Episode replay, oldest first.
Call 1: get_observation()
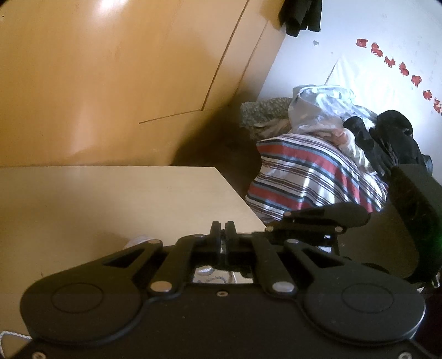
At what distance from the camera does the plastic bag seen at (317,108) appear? 72.9 centimetres
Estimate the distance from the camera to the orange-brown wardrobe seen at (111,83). 36.7 centimetres
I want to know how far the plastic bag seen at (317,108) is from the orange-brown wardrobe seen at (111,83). 72.9 centimetres
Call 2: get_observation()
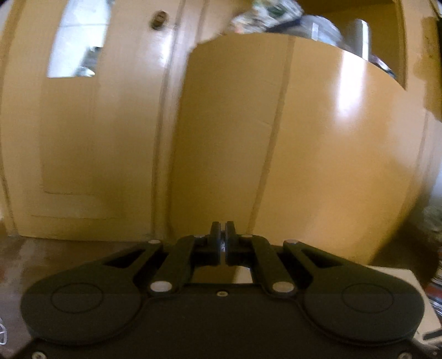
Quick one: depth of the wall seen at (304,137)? 46.3 centimetres
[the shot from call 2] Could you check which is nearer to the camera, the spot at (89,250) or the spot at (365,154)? the spot at (365,154)
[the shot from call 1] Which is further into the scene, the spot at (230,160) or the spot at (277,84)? the spot at (277,84)
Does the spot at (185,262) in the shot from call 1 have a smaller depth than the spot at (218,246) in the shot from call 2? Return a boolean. true
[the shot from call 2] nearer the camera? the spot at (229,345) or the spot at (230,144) the spot at (229,345)
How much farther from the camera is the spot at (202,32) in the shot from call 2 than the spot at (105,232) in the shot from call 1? 30.9 centimetres
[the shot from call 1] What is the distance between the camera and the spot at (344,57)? 141.7 centimetres
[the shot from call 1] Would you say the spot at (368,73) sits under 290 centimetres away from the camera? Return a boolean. true
